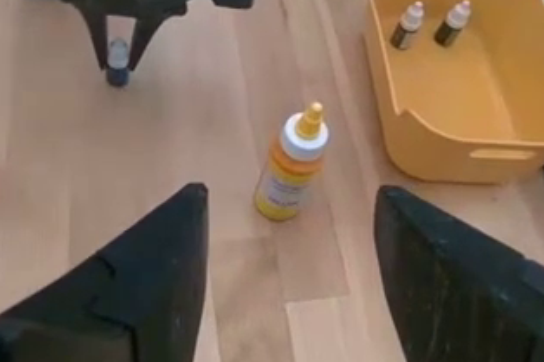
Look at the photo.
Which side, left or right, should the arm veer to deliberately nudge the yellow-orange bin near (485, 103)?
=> right
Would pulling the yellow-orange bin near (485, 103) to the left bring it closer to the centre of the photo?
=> yes
